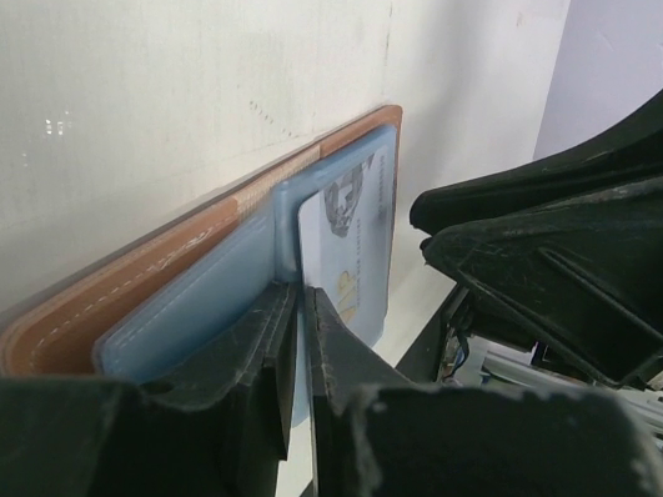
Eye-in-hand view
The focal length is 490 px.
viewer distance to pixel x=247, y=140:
126 millimetres
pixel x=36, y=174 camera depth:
81 millimetres
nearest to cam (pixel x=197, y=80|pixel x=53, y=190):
pixel x=53, y=190
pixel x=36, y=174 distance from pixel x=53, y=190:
4 millimetres
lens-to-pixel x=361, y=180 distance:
176 millimetres
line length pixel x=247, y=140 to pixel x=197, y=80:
23 millimetres
